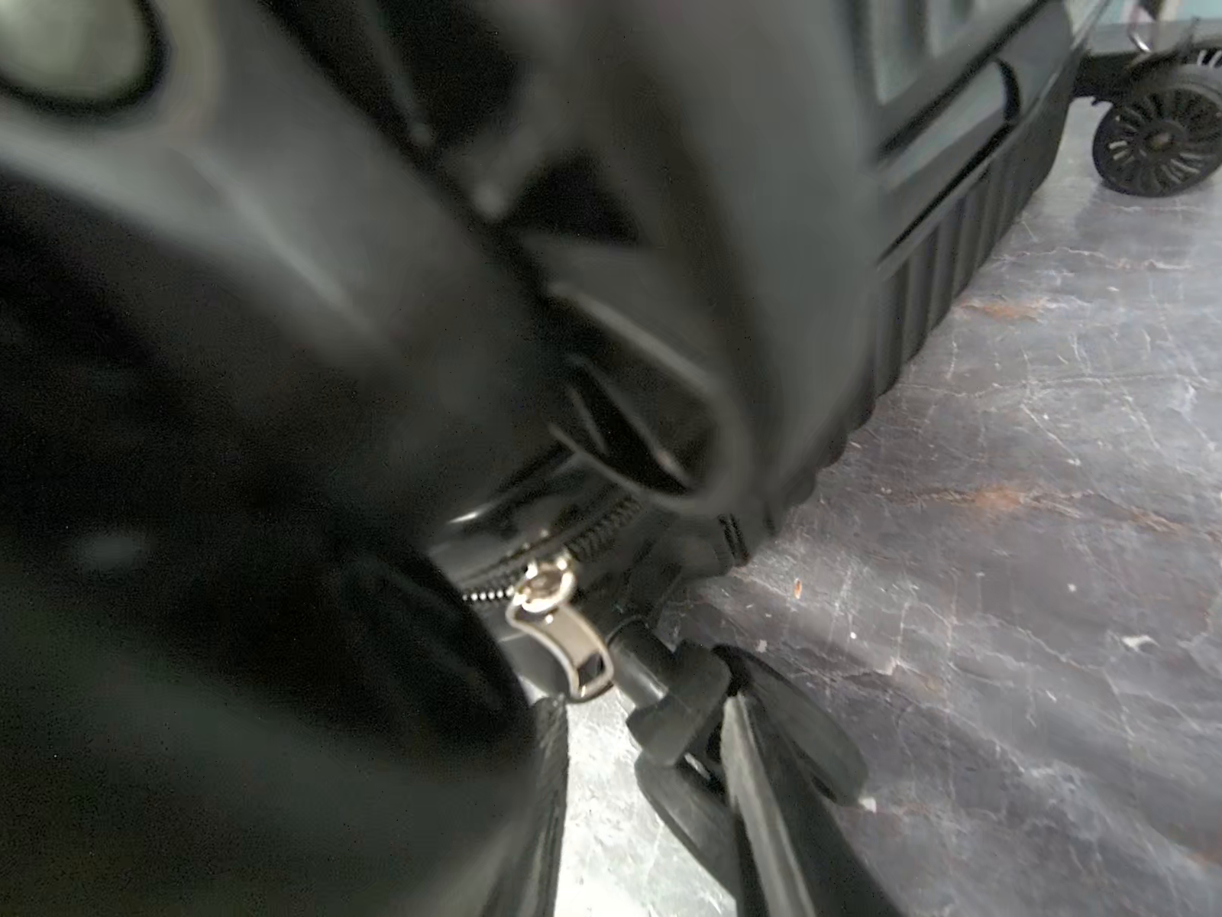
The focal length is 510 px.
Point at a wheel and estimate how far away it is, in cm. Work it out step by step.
Position in the image: (1174, 128)
Edge pixels: (1131, 89), (1210, 174)
Span in the image = √((1210 − 1131)² + (174 − 89)²) = 116 px
Physical span ≈ 5.3 cm
Depth = focal length × physical span ÷ span in the image = 510 × 5.3 ÷ 116 = 23.3 cm
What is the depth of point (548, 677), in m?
0.140
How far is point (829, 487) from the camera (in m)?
0.222
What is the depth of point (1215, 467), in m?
0.180
